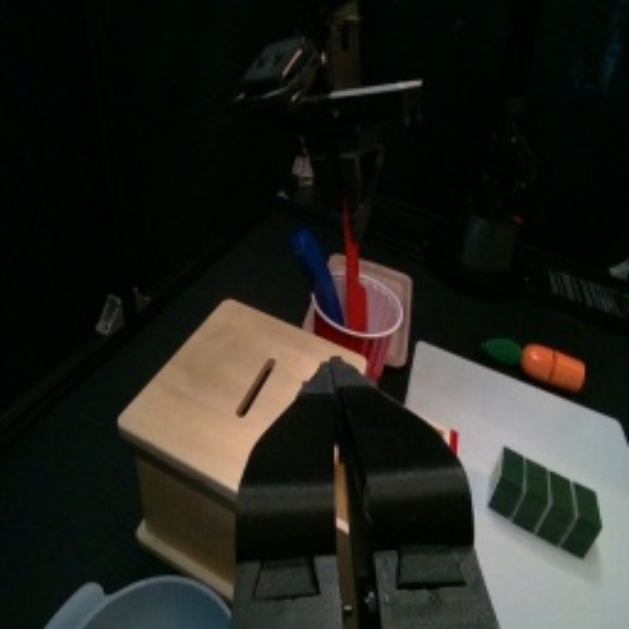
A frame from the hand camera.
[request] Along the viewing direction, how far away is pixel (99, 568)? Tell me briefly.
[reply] It's about 33.8 centimeters away.
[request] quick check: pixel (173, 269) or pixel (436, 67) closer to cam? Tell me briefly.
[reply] Pretty sure it's pixel (173, 269).
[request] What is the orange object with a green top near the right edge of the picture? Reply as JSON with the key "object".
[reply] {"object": "toy carrot"}
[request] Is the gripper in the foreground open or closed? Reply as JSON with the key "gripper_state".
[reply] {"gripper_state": "closed"}
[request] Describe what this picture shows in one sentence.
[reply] A black gripper reaches over a dark table holding a wooden box with a slot in its lid, a red cup with blue and red items in it, a white board with a green segmented block, a toy carrot and part of a light blue bowl.
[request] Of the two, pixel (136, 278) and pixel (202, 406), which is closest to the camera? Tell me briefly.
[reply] Pixel (202, 406) is in front.
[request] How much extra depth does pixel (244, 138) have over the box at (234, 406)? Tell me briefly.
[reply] My estimate is 41.9 centimeters.
